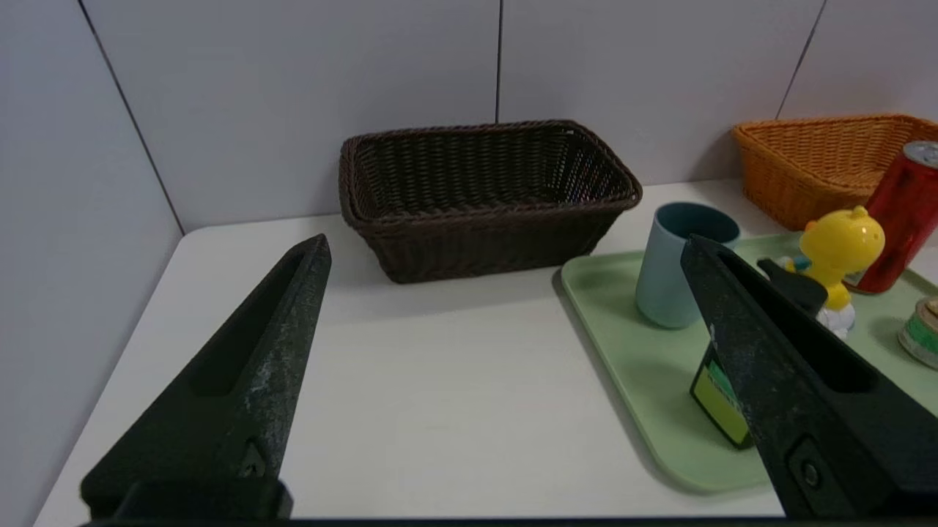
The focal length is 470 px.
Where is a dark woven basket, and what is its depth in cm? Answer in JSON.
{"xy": [489, 198], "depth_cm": 60.7}
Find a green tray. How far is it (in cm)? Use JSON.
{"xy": [649, 353], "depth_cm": 42.1}
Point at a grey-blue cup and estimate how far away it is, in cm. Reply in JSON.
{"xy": [665, 302], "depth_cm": 42.5}
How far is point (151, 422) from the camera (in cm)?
6.7
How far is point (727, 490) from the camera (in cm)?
32.8
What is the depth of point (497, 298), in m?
0.481
